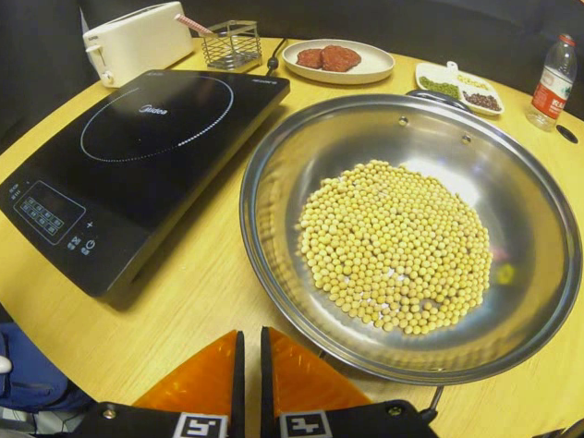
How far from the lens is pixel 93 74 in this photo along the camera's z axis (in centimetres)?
66.7

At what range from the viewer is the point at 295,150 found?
24.5 cm

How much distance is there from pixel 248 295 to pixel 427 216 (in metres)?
0.168

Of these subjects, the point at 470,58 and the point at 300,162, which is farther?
the point at 470,58

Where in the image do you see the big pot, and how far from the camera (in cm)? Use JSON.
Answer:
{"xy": [411, 237], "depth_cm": 22.8}

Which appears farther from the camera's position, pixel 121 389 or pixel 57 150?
pixel 57 150

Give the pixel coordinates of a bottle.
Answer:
(552, 85)

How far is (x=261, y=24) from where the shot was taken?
1.930ft

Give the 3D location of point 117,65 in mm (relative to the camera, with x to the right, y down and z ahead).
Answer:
(-304, -321, 404)

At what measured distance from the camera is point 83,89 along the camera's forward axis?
0.704 meters

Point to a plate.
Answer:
(376, 66)

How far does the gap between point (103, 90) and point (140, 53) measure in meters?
0.138

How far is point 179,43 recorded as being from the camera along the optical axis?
498mm

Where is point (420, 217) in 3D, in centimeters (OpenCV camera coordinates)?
(11.3, -0.1, 24.2)

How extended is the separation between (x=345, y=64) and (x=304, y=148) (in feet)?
1.099

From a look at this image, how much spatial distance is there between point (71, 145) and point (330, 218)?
0.986ft

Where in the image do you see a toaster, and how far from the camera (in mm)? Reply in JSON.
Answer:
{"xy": [134, 43], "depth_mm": 396}

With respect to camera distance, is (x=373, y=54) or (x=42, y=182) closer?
(x=42, y=182)

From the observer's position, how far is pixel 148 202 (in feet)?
0.696

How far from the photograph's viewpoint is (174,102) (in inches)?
12.38

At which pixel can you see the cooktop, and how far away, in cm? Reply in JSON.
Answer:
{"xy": [143, 159], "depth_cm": 24.6}

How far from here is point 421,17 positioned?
445 mm

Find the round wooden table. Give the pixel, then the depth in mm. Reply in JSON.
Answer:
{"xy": [171, 307], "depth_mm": 208}
